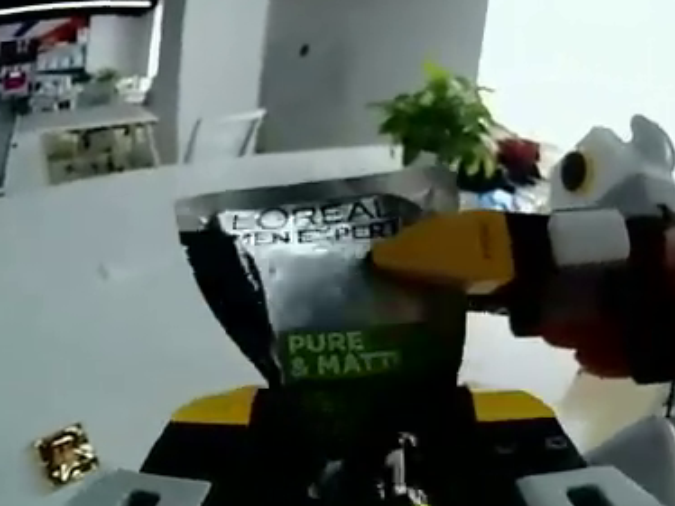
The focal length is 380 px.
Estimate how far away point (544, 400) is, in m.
0.378
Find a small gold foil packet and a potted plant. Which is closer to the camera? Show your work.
Small gold foil packet: pixel (65, 450), depth ~ 23.3 cm
Potted plant: pixel (443, 120), depth ~ 100.9 cm
Comparison: 23.3 < 100.9
Closer: small gold foil packet
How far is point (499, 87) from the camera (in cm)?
222.8
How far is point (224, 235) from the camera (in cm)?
13.5
